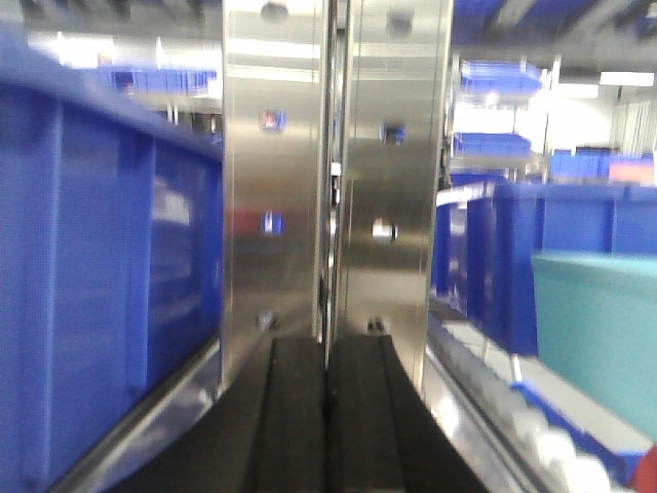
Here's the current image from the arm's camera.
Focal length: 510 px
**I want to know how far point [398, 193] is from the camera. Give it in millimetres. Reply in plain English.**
Looks like 249 mm.

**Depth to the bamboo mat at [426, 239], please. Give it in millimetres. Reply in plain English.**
No bamboo mat in view, so I can't say.

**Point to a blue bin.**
[601, 328]

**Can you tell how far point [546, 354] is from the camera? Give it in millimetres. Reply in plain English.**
The depth is 441 mm.

